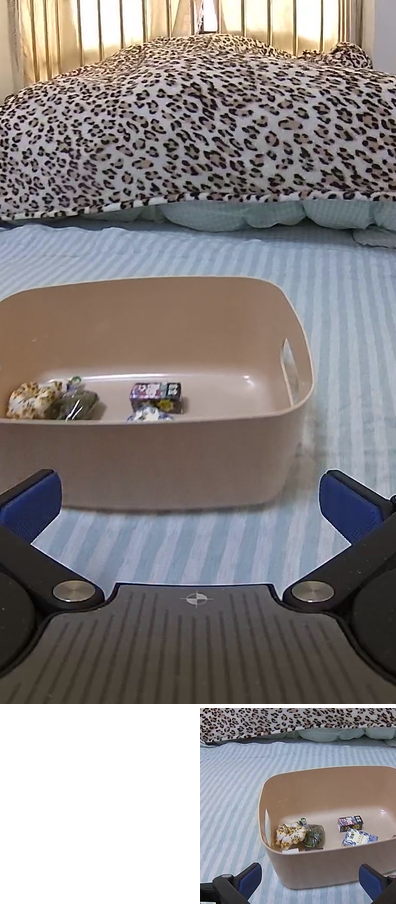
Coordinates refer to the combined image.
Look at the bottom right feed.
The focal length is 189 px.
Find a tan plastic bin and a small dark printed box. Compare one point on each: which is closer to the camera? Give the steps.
Tan plastic bin: at (285, 868), depth ≈ 24.1 cm
Small dark printed box: at (349, 822), depth ≈ 38.2 cm
Comparison: 24.1 < 38.2
Closer: tan plastic bin
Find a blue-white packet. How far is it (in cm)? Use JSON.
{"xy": [358, 838], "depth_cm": 35.6}
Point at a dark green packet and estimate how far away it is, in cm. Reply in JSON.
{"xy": [314, 835], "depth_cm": 35.2}
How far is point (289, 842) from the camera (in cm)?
33.6
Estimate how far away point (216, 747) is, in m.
0.721
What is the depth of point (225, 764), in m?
0.610
